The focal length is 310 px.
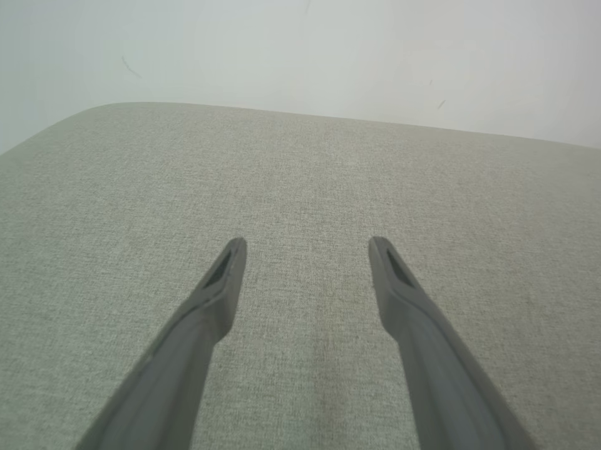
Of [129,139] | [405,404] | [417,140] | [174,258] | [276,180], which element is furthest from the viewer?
[417,140]

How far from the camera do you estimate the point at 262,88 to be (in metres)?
0.58

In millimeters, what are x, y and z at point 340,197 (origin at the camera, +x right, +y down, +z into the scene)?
(34, -23, 257)

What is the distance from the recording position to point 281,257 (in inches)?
8.13

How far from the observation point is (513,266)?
0.693 feet

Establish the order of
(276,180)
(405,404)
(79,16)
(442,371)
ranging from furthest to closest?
(79,16) → (276,180) → (405,404) → (442,371)

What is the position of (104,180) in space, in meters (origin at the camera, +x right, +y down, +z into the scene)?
(-0.171, -0.039, 0.264)

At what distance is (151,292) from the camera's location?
7.18 inches

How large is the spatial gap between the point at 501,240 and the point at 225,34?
0.54 m

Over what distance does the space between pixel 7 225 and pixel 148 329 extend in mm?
155

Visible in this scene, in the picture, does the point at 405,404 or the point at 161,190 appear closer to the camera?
the point at 405,404

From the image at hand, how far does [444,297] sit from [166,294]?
0.17m

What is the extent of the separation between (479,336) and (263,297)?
5.16 inches

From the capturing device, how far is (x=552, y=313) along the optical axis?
187 mm

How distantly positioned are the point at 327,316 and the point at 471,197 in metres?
0.18

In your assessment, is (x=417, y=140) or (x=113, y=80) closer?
(x=417, y=140)

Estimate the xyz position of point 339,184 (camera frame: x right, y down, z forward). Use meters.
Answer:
(0.035, -0.036, 0.271)

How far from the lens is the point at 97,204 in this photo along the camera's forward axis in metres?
0.24

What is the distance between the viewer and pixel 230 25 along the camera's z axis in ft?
1.73

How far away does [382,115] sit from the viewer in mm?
600

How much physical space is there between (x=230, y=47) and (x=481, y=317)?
0.57 m

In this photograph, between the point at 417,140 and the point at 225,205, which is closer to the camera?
the point at 225,205

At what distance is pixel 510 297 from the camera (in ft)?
0.63
